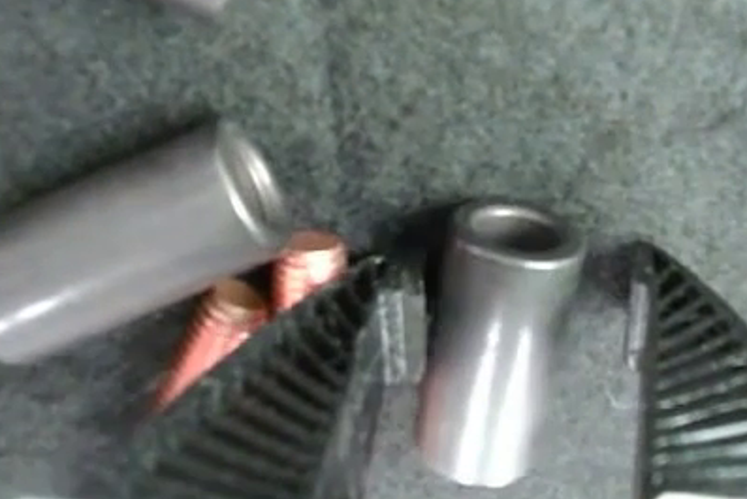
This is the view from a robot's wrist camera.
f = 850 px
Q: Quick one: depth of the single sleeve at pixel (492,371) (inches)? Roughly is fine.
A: Close to 5 in.
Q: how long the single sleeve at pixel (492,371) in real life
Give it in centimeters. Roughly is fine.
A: About 4 cm.
